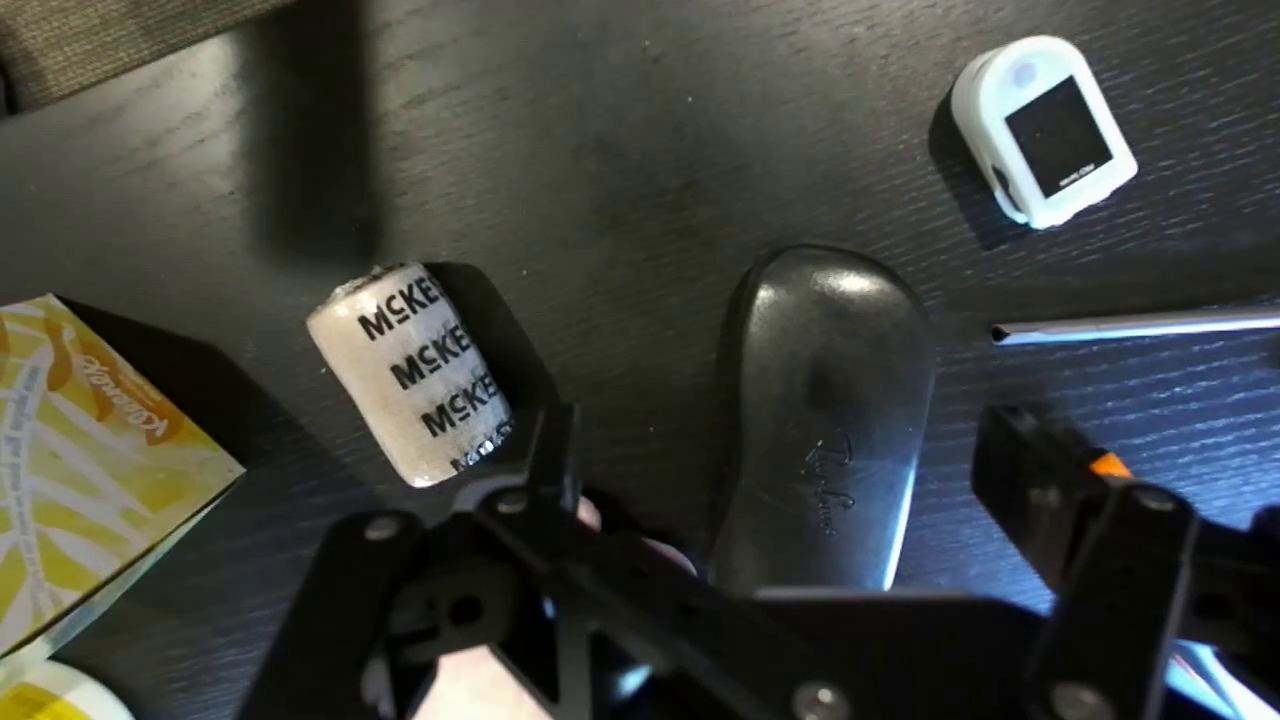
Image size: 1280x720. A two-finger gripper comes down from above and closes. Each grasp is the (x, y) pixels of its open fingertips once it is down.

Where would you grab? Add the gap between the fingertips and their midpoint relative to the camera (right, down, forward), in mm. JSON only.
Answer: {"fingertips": [[926, 196], [1123, 73]], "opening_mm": 77, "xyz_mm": [138, -82, 269]}

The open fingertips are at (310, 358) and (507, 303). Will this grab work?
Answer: Yes

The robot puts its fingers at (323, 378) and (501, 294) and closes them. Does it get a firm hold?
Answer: Yes

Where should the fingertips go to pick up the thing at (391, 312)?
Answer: [[326, 382], [523, 332]]

